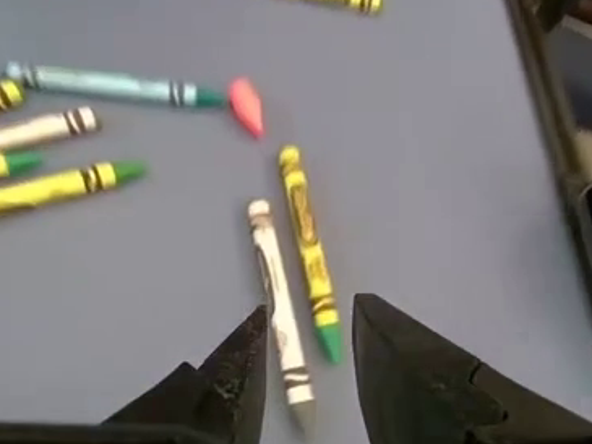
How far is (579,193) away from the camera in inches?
10.27

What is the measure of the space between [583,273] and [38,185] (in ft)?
0.776

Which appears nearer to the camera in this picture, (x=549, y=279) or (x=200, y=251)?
(x=200, y=251)

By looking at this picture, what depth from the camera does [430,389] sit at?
68 mm

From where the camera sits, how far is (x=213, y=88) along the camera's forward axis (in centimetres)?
23.8

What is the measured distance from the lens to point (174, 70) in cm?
23.6

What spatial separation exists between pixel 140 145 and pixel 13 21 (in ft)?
0.279

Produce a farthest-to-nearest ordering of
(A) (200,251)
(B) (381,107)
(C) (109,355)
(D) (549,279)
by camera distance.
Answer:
(B) (381,107), (D) (549,279), (A) (200,251), (C) (109,355)

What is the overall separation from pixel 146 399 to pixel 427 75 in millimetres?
259

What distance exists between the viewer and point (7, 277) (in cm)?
17.2

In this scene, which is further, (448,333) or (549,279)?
(549,279)

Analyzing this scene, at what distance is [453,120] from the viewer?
0.898 feet

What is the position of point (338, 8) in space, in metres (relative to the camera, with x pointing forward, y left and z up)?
(0.290, -0.022, 0.116)

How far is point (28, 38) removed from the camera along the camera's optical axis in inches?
8.71

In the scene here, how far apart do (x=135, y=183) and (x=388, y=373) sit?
0.149m

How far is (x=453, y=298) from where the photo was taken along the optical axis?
8.74 inches

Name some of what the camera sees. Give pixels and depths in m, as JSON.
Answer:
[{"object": "white crayon", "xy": [281, 311], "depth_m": 0.188}, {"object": "yellow-green crayon", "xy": [307, 255], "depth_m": 0.203}]

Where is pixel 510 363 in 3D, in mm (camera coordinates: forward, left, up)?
(215, -84, -56)
